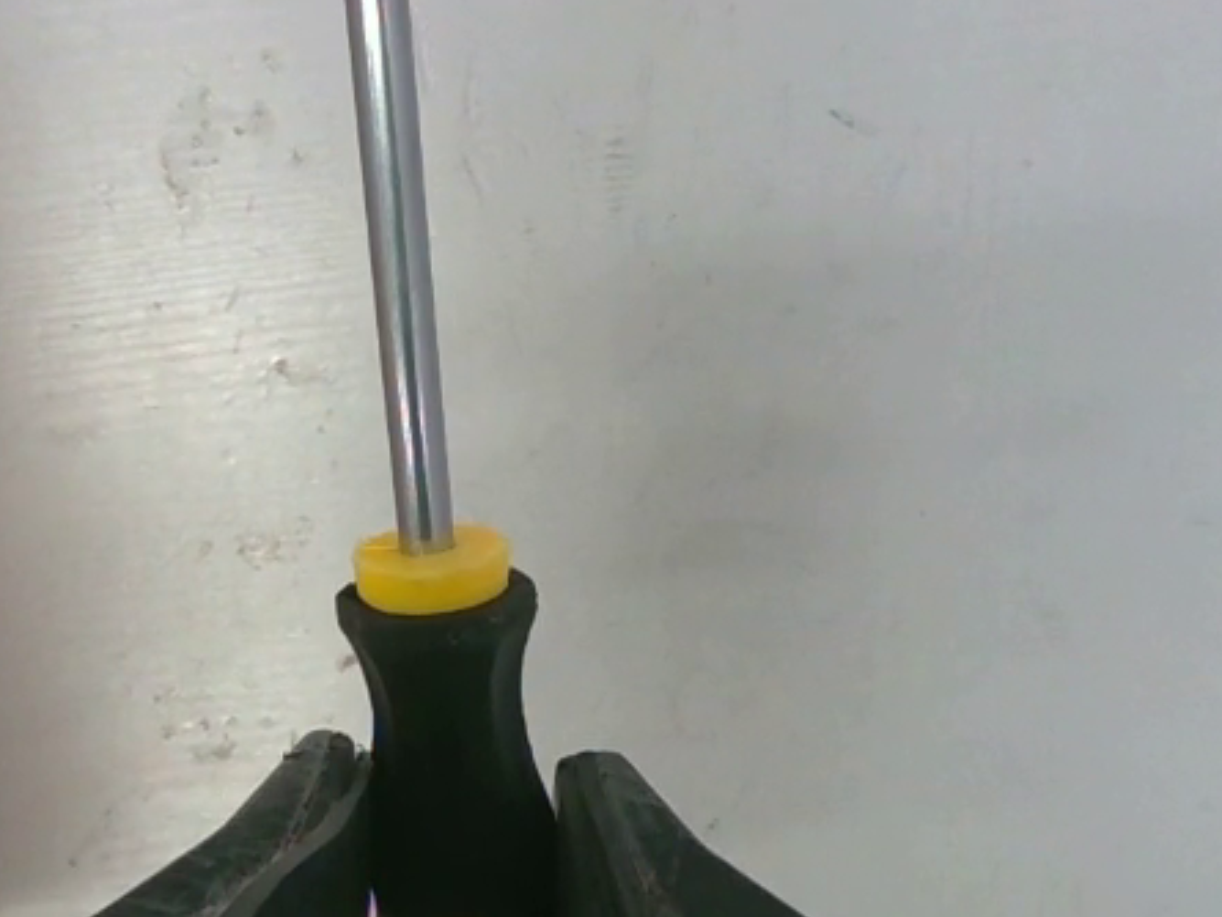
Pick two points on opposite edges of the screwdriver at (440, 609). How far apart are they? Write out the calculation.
Physical size ≈ 2.1 cm
Edge pixels: (338, 616), (533, 603)
Size in the image = sqrt((533 - 338)^2 + (616 - 603)^2) = 195 px
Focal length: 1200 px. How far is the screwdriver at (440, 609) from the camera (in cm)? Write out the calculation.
Depth = focal length * physical size / size in the image = 1200 * 2.1 / 195 = 12.9 cm
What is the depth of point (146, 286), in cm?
28.0
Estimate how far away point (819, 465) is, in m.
0.299
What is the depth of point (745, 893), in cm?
9.2
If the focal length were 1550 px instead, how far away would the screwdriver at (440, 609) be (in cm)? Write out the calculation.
Depth = focal length * physical size / size in the image = 1550 * 2.1 / 195 = 16.7 cm
